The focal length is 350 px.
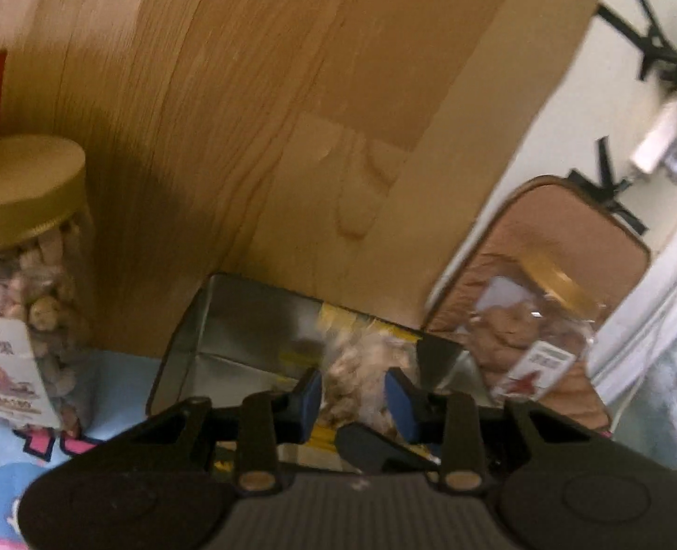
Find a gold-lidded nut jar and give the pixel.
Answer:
[28, 273]

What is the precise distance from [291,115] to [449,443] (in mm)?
207

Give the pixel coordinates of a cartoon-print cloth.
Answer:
(5, 479)

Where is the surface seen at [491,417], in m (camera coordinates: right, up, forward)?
(0.042, -0.039, 0.084)

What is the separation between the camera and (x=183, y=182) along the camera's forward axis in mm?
221

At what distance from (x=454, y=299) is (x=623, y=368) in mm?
393

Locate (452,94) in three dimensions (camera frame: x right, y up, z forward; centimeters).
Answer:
(7.9, 12.9, 21.4)

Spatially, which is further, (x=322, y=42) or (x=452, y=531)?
(x=322, y=42)

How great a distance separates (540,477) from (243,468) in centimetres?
6.0

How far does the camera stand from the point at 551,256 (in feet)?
1.029

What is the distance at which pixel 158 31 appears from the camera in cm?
15.1

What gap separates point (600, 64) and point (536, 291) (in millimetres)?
225

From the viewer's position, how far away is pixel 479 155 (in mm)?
251

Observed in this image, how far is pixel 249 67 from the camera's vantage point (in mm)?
182

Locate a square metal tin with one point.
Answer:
[239, 338]

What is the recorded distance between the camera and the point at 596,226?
301mm

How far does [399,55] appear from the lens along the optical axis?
0.192 metres

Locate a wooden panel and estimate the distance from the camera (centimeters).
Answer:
[239, 114], 20.1 centimeters

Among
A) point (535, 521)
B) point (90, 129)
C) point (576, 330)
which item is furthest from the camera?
point (576, 330)

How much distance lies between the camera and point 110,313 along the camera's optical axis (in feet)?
0.764
